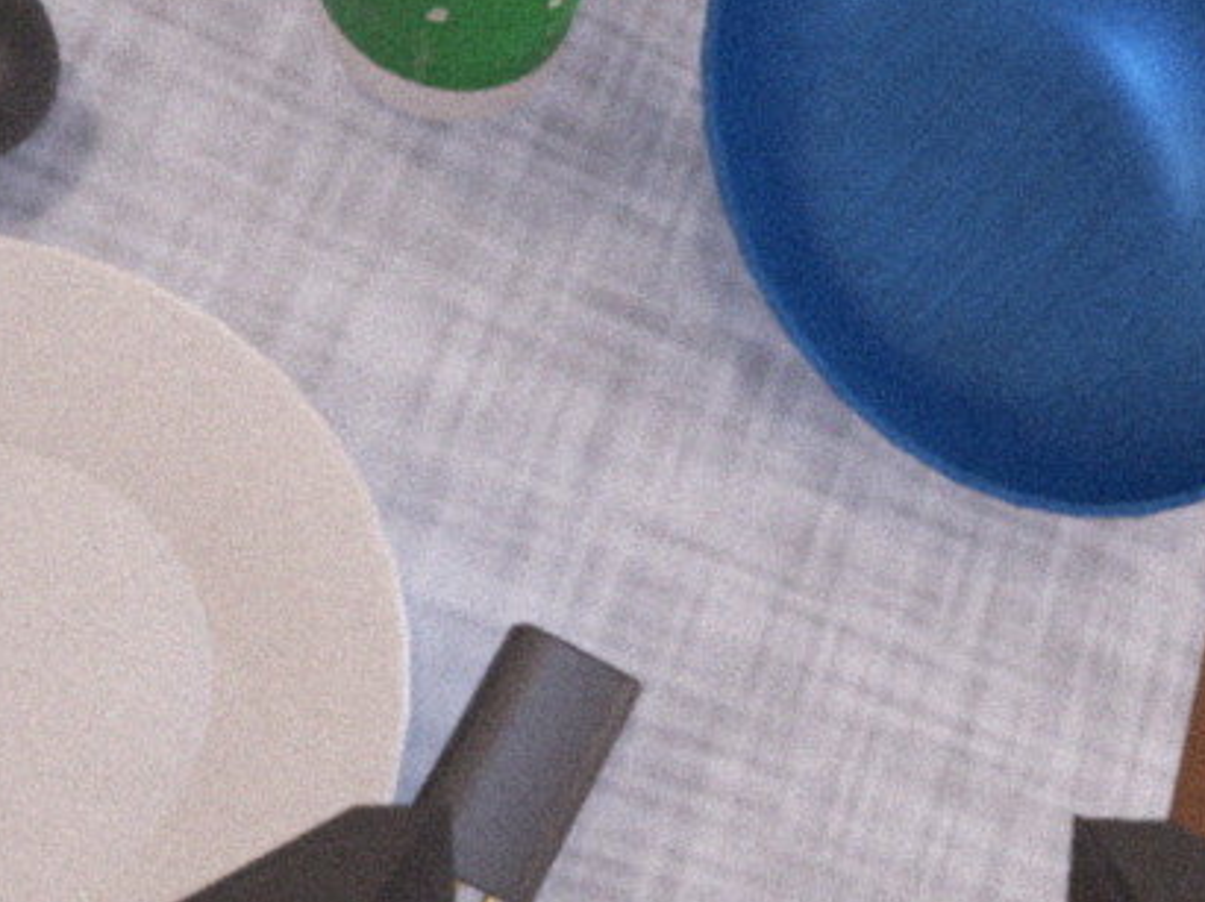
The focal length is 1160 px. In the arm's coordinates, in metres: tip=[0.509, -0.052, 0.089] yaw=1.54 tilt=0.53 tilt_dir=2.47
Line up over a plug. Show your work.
Plug: at (524, 765)
Going straight down, the gripper lands at: (547, 750)
Error right in the picture ≈ -0.004 m
Error up in the picture ≈ -0.002 m
Picture right, in the arm's axes = (cos(yaw), sin(yaw)) = (cos(1.54), sin(1.54)) = (0.031, 1.000)
Picture up, in the arm's axes = (-sin(yaw), cos(yaw)) = (-1.000, 0.031)
Move = error right × picture right + error up × picture up = -0.004 × (0.031, 1.000) + (-0.002) × (-1.000, 0.031) = (0.002, -0.004) m
New position = tip + move = (0.509, -0.052) + (0.002, -0.004) = (0.511, -0.056) m
Distance to move = √(0.002² + (-0.004)²) = 0.004 m
Lined up before the move (within 0.02 m)? 0.004 < 0.02, so yes
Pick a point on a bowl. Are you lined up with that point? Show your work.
Bowl: at (1041, 142)
Going straight down, the gripper lands at: (547, 750)
Error right in the picture ≈ 0.125 m
Error up in the picture ≈ 0.150 m
Picture right, in the arm's axes = (cos(yaw), sin(yaw)) = (cos(1.54), sin(1.54)) = (0.031, 1.000)
Picture up, in the arm's axes = (-sin(yaw), cos(yaw)) = (-1.000, 0.031)
Move = error right × picture right + error up × picture up = 0.125 × (0.031, 1.000) + 0.150 × (-1.000, 0.031) = (-0.146, 0.130) m
New position = tip + move = (0.509, -0.052) + (-0.146, 0.130) = (0.363, 0.078) m
Distance to move = √((-0.146)² + 0.130²) = 0.195 m
Lined up (within 0.02 m)? 0.195 ≥ 0.02, so no
